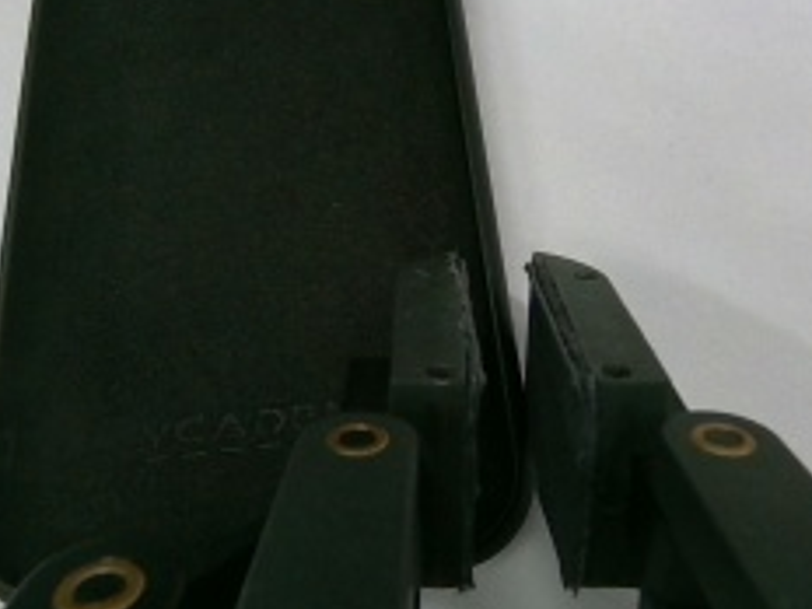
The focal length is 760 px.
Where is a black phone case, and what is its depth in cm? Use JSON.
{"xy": [253, 162], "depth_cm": 11.8}
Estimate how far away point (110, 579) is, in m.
0.054
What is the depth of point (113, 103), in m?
0.127
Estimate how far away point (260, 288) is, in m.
0.103
